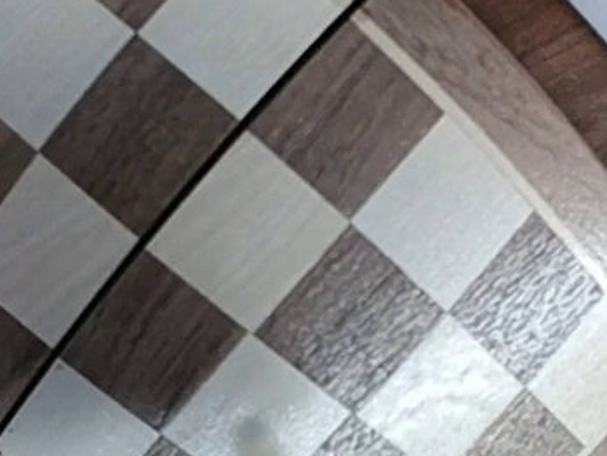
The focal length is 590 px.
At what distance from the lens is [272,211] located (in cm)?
11.7

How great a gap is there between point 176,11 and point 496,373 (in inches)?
4.16

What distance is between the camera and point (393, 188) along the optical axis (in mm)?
120

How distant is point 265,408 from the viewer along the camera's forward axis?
122mm

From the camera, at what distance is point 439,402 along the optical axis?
0.419 feet

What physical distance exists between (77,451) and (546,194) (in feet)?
0.395

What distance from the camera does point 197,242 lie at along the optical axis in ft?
0.380

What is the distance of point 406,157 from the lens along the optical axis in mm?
119

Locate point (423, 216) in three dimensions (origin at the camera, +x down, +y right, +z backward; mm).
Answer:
(-3, 25, -122)

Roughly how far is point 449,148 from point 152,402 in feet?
0.272

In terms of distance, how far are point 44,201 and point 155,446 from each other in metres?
0.058

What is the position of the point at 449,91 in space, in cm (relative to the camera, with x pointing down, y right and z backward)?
(-2.9, 3.1, -11.9)

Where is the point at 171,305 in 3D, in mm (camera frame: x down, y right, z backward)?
(16, -27, -117)

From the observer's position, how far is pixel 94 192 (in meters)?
0.112

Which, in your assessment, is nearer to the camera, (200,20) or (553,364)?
(200,20)

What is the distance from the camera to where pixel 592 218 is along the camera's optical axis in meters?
0.127

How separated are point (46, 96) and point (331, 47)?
58mm

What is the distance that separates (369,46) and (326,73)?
0.036ft

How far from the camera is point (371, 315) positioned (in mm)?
123
